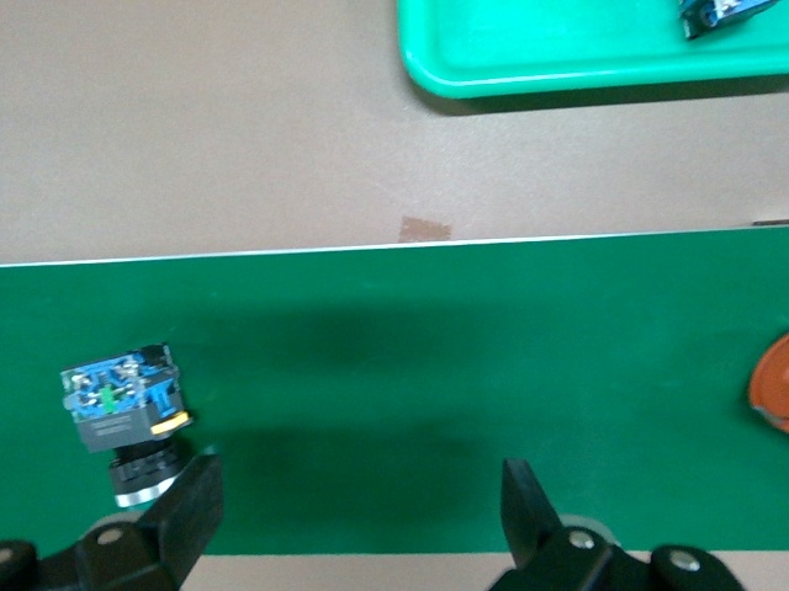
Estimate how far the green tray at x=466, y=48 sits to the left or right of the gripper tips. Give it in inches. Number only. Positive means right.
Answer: 2.0
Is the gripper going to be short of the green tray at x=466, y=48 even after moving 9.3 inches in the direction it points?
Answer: Nope
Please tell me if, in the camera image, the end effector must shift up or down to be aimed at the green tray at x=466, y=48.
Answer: up
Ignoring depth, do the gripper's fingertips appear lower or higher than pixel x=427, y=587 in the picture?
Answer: Higher
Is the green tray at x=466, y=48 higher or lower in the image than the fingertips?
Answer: Higher
